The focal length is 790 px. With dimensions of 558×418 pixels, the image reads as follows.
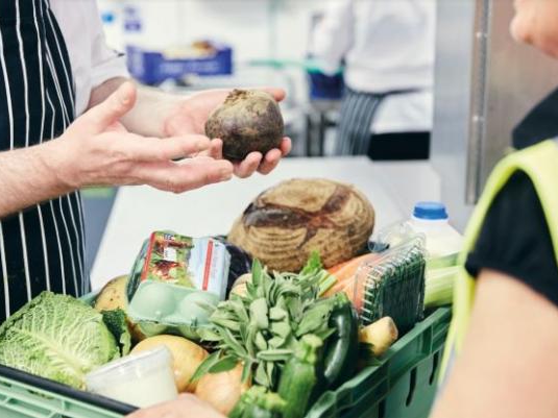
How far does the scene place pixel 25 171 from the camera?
110 cm

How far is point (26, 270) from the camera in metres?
1.23

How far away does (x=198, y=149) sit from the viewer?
1.05 metres

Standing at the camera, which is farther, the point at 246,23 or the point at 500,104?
the point at 246,23

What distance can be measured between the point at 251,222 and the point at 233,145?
0.40ft

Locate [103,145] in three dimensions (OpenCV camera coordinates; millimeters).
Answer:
(-232, -84, 1047)

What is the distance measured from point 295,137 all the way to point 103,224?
6.00 ft

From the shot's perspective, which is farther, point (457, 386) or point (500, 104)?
point (500, 104)

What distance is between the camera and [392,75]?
11.0 ft

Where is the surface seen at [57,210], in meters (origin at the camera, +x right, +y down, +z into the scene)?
(-0.37, 0.00, 1.32)

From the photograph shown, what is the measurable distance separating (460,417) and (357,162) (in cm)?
204

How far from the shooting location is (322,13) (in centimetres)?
523

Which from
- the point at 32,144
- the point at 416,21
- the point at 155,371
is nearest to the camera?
the point at 155,371

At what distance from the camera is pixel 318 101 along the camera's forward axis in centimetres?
481

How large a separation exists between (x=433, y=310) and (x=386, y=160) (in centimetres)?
243

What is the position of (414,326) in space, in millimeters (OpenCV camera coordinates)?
(172, 149, 1004)

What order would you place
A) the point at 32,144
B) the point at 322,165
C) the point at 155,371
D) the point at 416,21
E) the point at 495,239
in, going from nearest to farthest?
the point at 495,239
the point at 155,371
the point at 32,144
the point at 322,165
the point at 416,21

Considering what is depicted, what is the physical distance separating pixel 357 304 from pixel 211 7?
201 inches

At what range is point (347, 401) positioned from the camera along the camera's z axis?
82 centimetres

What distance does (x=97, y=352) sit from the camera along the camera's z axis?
2.99ft

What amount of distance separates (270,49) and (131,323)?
505 cm

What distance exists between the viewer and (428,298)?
1061 mm
